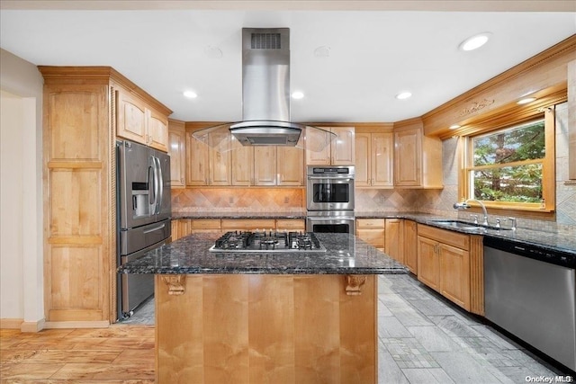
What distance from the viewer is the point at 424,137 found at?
4176 mm

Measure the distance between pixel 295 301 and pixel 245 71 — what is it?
156cm

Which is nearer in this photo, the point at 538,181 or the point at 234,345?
the point at 234,345

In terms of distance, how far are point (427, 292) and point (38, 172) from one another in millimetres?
4466

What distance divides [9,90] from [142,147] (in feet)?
3.59

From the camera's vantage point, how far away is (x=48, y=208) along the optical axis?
2576 millimetres

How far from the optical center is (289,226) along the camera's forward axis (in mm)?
4195

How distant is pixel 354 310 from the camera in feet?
5.33

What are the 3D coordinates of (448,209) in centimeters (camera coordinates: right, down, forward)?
(238, 25, 405)

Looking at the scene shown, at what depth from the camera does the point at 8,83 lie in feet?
7.43

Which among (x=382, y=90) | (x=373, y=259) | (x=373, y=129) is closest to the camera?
(x=373, y=259)

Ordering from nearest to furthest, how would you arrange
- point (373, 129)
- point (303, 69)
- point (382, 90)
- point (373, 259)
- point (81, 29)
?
point (373, 259), point (81, 29), point (303, 69), point (382, 90), point (373, 129)

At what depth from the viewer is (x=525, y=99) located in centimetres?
247

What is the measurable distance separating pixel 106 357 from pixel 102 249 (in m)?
0.94

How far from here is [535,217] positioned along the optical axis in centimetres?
269

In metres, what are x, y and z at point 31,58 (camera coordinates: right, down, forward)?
(-2.19, -1.15, 2.34)

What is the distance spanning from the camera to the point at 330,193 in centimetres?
424

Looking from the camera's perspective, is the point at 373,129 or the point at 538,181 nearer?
the point at 538,181

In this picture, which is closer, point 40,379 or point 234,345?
point 234,345

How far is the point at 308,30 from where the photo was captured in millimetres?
1896

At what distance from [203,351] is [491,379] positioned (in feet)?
6.43

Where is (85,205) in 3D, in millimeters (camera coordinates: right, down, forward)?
(-1927, 129, 2611)

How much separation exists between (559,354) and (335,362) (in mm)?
1609
